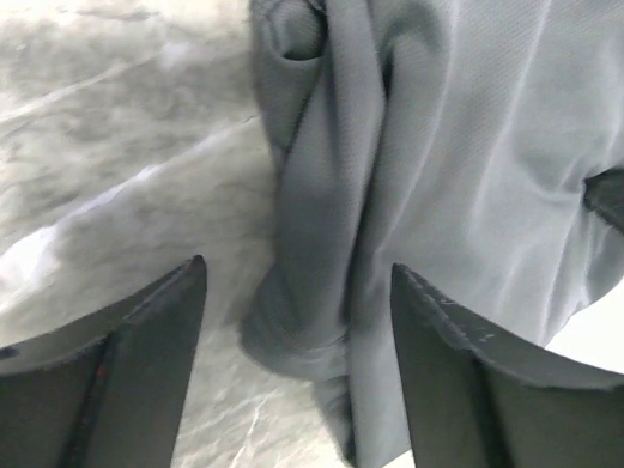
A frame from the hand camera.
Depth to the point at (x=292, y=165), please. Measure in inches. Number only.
5.8
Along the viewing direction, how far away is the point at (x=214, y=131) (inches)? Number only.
5.5
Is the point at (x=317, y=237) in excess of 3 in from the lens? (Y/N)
Y
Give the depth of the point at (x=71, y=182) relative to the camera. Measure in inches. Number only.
4.9
